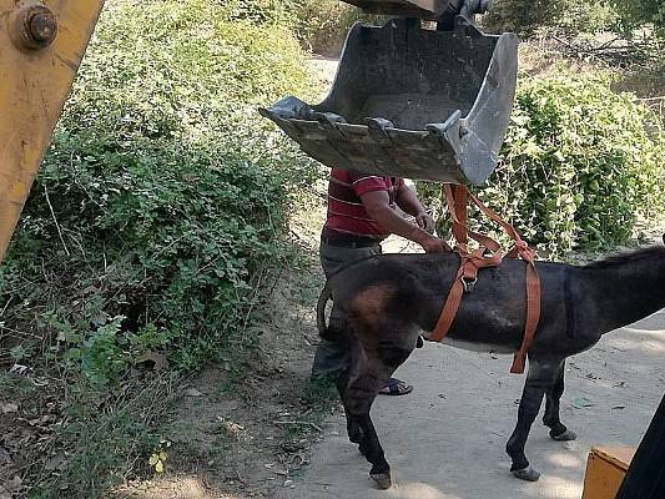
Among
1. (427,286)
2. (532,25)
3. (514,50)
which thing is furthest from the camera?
(532,25)

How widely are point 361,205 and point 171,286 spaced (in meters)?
1.35

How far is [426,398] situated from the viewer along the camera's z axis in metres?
5.89

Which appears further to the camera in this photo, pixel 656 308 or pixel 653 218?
pixel 653 218

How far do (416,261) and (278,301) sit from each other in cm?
256

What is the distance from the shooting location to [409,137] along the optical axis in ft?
7.85

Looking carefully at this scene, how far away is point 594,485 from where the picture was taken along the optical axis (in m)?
3.05

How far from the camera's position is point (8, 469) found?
15.1ft

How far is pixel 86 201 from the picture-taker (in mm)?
5893

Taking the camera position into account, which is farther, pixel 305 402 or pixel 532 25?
pixel 532 25

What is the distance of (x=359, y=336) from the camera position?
4.74 metres

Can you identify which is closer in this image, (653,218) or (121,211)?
(121,211)

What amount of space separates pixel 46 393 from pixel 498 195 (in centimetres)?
484

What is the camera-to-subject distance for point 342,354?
18.8 ft

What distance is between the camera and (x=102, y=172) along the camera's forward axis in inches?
238

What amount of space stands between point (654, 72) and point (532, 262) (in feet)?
44.6

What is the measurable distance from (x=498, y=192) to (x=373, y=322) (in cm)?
405

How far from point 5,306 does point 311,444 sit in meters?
2.17

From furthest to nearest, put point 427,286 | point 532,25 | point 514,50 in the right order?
point 532,25 → point 427,286 → point 514,50

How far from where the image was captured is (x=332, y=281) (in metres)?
4.81

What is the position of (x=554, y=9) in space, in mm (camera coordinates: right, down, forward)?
(5199, -5623, 20042)

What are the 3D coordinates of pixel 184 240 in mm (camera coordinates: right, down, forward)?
(-973, -61, 5590)

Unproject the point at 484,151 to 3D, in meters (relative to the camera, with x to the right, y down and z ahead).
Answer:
(0.45, -0.29, 2.53)
